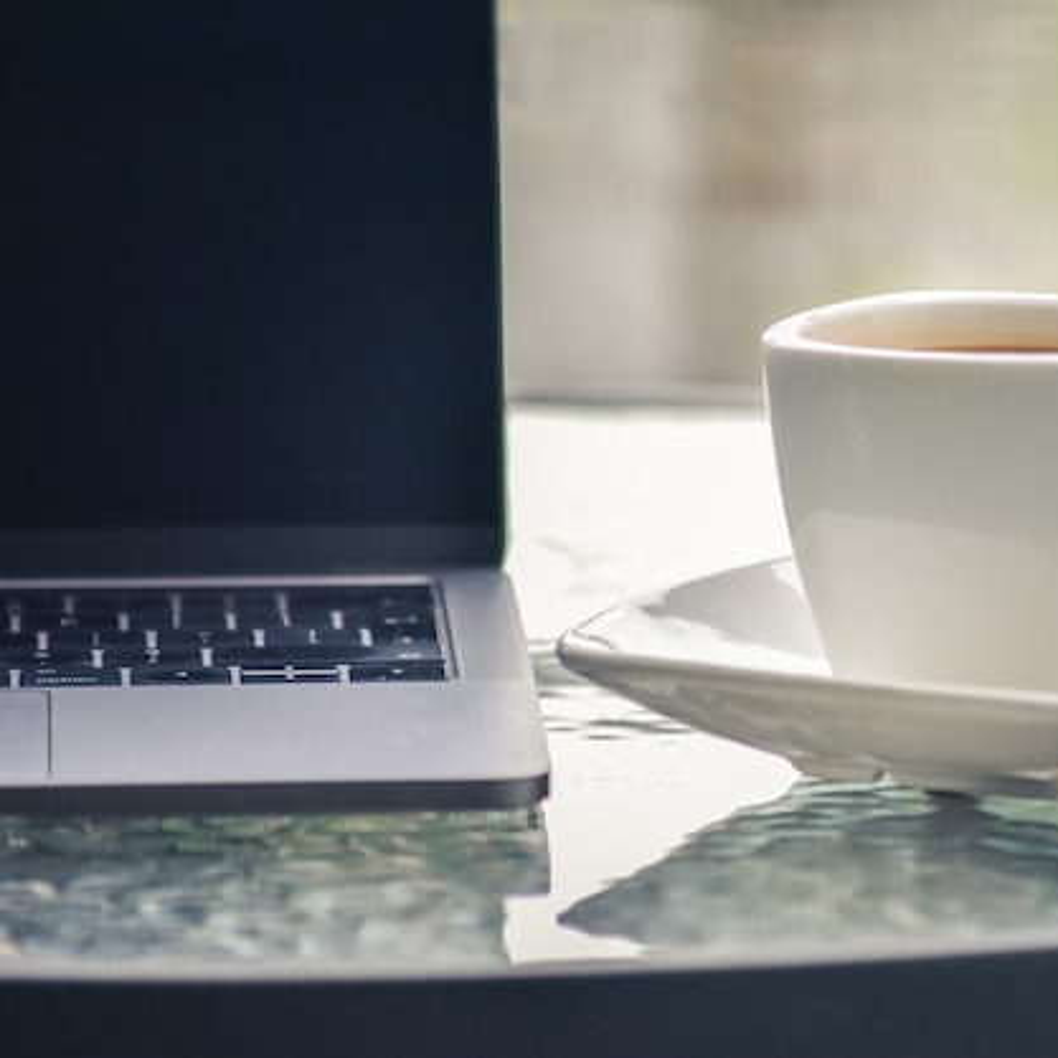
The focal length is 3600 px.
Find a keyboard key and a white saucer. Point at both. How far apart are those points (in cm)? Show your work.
Keyboard key: pixel (178, 676), depth ≈ 65.7 cm
White saucer: pixel (947, 726), depth ≈ 57.9 cm
Gap in the image plane ≈ 13.7 cm
Depth gap = 65.7 − 57.9 = 7.8 cm
Straight-line distance = √(gap in the image plane² + depth gap²) = √(13.7² + 7.8²) = 15.8 cm
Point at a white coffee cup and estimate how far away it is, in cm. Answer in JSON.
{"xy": [1026, 485], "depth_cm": 60.3}
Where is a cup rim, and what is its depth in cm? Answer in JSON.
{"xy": [1011, 300], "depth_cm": 66.9}
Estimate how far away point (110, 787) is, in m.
0.586
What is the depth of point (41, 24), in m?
0.783
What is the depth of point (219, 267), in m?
0.787
